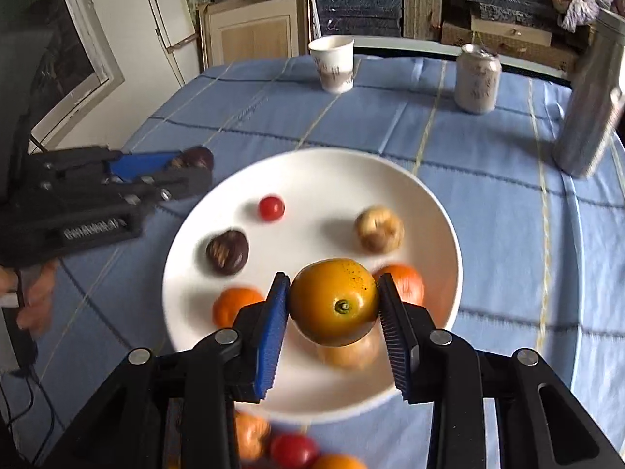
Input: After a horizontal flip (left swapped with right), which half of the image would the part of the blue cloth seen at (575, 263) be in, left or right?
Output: Left
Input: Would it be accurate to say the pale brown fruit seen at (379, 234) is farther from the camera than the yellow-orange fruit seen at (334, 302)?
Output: Yes
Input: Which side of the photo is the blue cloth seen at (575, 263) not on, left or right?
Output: Left
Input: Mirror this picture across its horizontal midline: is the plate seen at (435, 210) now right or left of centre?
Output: Right
